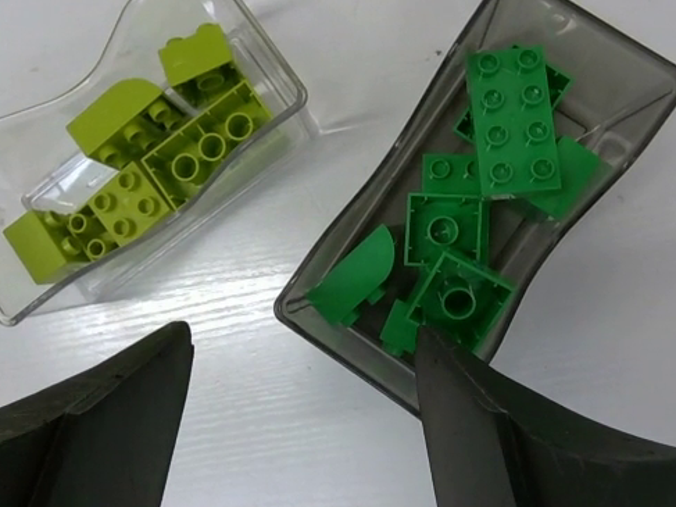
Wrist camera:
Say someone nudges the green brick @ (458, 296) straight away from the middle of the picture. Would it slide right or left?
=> right
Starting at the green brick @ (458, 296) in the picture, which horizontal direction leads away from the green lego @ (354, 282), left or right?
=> right
